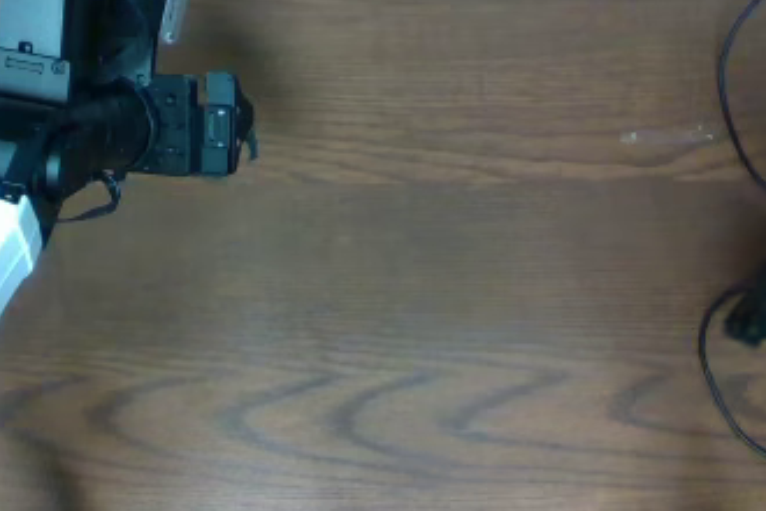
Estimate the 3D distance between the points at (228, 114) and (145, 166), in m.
0.064
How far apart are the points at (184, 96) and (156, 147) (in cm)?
3.9
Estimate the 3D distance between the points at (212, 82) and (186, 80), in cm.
2.7
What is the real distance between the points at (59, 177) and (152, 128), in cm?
14.9
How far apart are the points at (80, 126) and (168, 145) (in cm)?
12.4
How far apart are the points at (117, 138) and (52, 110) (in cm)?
10.8
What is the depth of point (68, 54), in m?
0.578
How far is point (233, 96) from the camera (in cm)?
67.9
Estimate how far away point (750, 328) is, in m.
0.724
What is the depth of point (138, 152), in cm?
66.9
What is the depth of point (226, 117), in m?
0.677
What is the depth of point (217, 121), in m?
0.681
